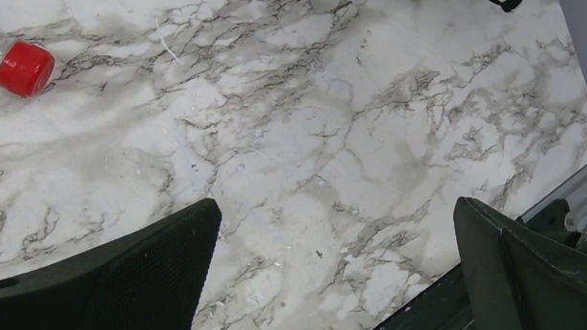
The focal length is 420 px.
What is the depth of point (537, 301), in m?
0.09
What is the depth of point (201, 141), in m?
0.34
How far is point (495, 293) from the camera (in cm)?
10.9
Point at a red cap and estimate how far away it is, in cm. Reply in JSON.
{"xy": [27, 64], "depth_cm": 24.4}
